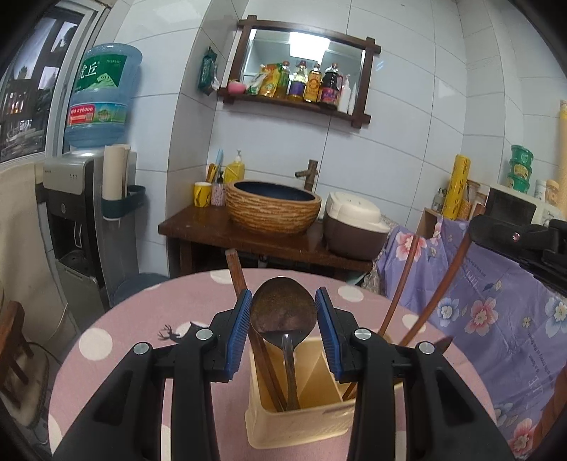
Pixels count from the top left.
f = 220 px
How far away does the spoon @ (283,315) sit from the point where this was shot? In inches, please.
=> about 4.2 inches
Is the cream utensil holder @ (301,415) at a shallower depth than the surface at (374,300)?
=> yes
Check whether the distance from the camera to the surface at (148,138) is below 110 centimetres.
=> yes
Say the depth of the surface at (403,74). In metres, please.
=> about 0.831 metres
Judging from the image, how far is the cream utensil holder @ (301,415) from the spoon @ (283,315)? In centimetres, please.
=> about 8.6 centimetres
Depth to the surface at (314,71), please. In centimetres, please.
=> about 81.2 centimetres
